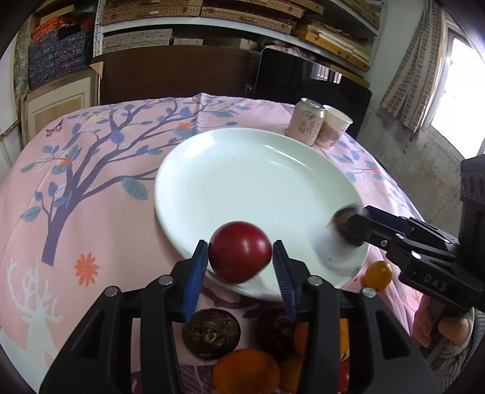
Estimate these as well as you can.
how wide would u say the red round fruit at pixel (x=239, y=252) is
I need it in millimetres.
Answer:
Somewhere near 39 millimetres.
Of the two, the white plate at pixel (x=249, y=170) and the red round fruit at pixel (x=239, y=252), which one is farther back?
Answer:
It would be the white plate.
What is the true 3D distance from the white plate at pixel (x=249, y=170) to the red round fruit at pixel (x=239, y=252)? I need it in millimetres.
Answer:
They're about 170 millimetres apart.
